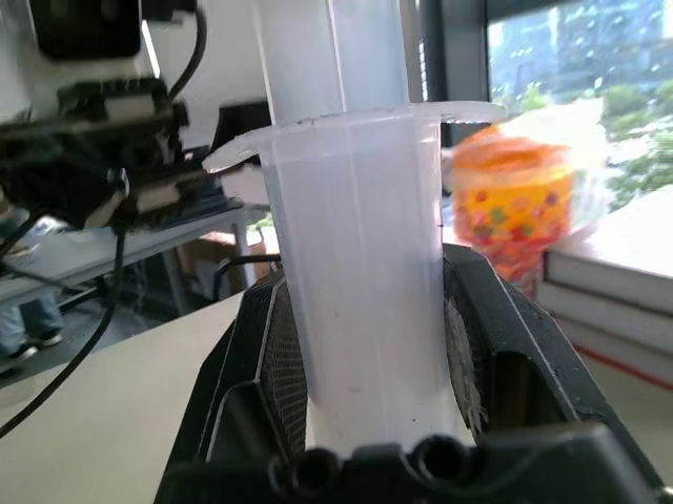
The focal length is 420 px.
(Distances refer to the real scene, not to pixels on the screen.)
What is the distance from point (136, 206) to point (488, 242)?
0.453 m

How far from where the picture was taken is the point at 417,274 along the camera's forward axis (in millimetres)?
77

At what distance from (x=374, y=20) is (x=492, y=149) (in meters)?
0.452

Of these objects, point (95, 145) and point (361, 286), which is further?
point (95, 145)

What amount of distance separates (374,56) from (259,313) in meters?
0.051

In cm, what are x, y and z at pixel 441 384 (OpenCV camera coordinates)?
(2.3, 2.8, 8.6)

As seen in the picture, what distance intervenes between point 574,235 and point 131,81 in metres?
0.443

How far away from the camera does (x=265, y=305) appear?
0.260ft

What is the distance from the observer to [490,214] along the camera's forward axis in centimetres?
50.8

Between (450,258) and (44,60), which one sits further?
(44,60)

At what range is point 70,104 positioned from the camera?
149 millimetres

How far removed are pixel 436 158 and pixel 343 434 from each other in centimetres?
6.2

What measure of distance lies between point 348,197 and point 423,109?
0.064 feet

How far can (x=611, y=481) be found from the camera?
0.049 m

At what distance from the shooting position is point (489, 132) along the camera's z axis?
19.75 inches

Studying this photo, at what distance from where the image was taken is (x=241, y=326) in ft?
0.244

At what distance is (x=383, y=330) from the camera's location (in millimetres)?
79

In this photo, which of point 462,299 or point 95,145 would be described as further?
point 95,145

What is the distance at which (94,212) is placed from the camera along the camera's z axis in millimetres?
152

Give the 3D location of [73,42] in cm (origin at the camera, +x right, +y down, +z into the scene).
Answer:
(-9.5, -7.7, 15.0)

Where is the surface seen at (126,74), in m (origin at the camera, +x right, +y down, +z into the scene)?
(-0.081, -0.071, 0.162)
